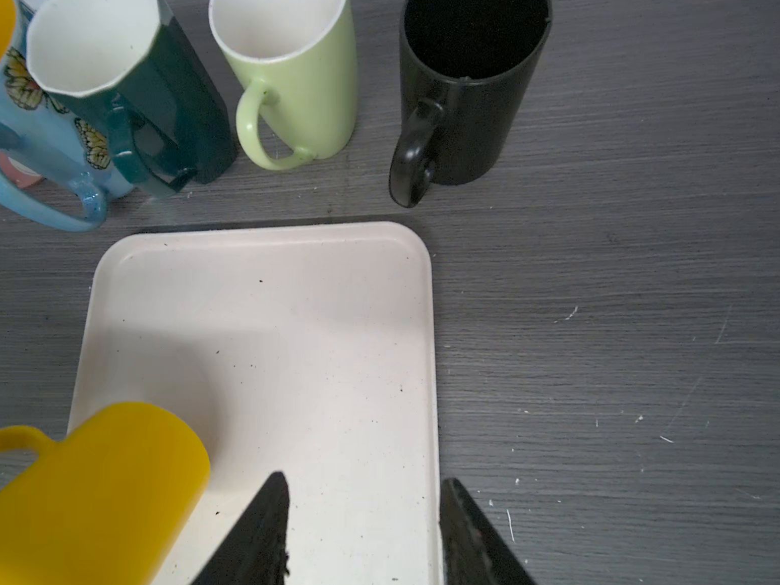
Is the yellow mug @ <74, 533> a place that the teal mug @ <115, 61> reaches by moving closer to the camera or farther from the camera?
closer
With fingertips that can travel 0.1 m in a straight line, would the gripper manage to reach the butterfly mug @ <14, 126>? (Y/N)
N
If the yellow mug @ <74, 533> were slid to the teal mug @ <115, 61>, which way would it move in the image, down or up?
up
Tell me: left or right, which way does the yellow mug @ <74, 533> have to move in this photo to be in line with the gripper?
right
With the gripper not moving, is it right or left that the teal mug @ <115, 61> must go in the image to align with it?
right
